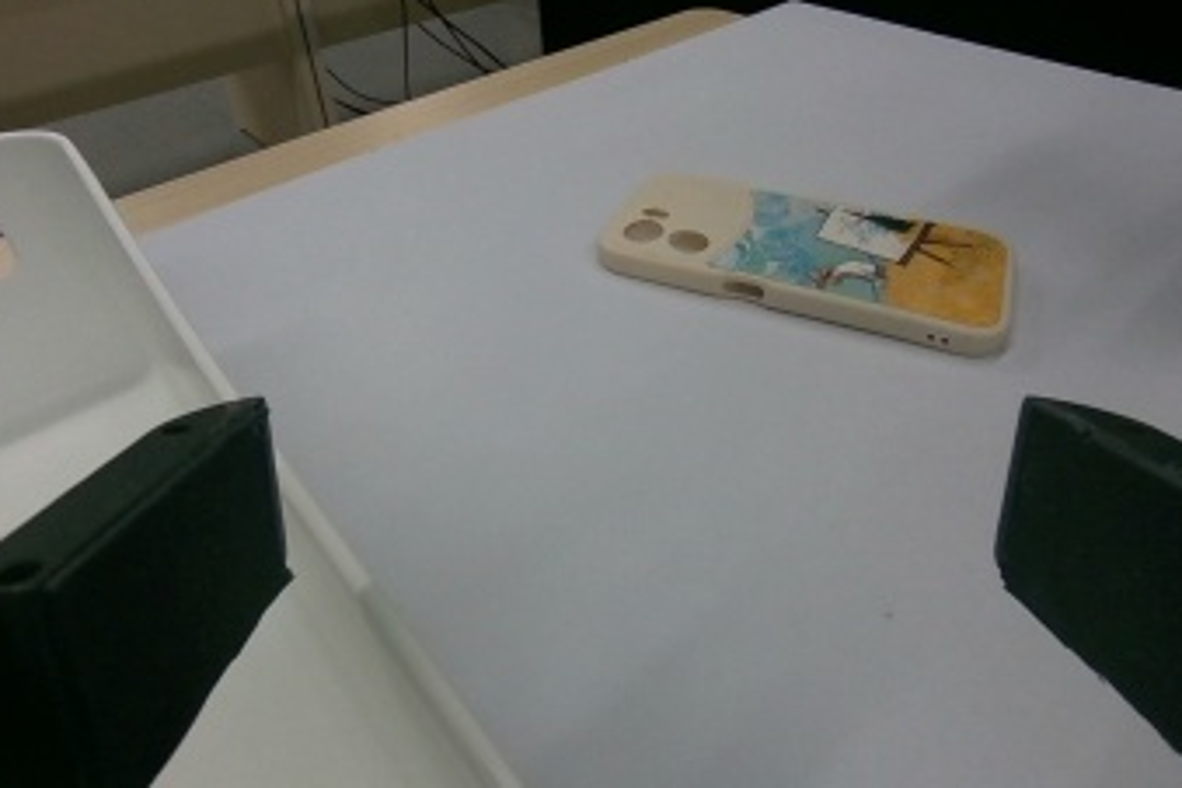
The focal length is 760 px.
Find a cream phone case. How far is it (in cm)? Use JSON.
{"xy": [880, 273], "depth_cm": 30.7}
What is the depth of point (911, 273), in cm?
30.6
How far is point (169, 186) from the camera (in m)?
0.452
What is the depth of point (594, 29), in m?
1.458
